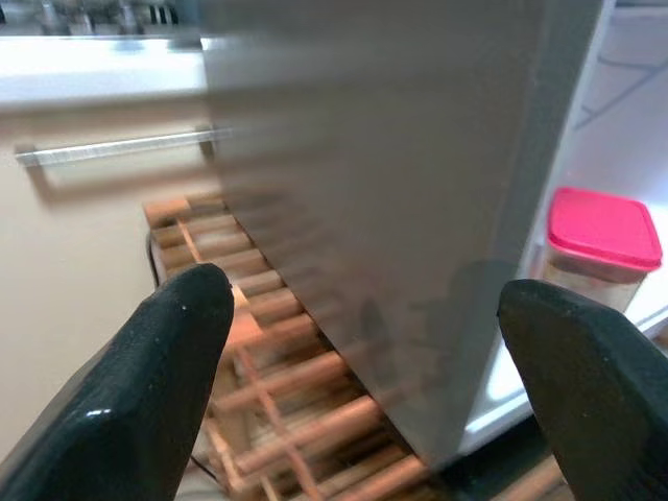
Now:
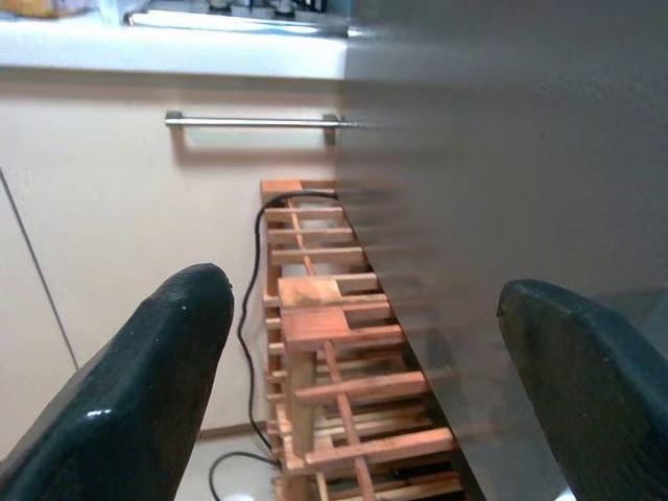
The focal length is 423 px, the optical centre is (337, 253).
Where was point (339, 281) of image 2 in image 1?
[242, 285]
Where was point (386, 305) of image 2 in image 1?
[293, 299]
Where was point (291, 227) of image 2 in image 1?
[184, 242]
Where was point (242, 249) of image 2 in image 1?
[139, 280]
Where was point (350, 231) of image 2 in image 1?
[245, 236]
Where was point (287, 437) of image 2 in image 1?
[225, 456]
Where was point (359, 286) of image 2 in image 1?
[263, 286]
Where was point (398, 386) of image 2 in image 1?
[316, 371]
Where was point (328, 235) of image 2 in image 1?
[223, 244]
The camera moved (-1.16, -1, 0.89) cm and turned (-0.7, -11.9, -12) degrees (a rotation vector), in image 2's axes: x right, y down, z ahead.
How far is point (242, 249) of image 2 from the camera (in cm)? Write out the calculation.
Match in image 1: (139, 280)
Lens distortion: small
With the camera's turn undone = (139, 280) rotated by (0.7, 11.9, 12) degrees = (237, 243)
Disparity in y = 243 - 249 = -6 px, too small to triangulate
Estimated depth ~ 59.6 cm
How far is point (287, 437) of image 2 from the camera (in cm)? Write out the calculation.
Match in image 1: (225, 456)
Lens distortion: small
With the camera's turn undone = (225, 456) rotated by (0.7, 11.9, 12) degrees = (278, 424)
Disparity in y = 424 - 437 = -13 px
Pixels from centre = 424 - 253 = 171 px
Depth = (focal length * move down - pixels from centre * move ahead) / disparity = (423 * (-1) - 171 * 0.89) / (-13) = (-423 - 152.19) / (-13) = -575.19 / (-13) = 44.2 cm
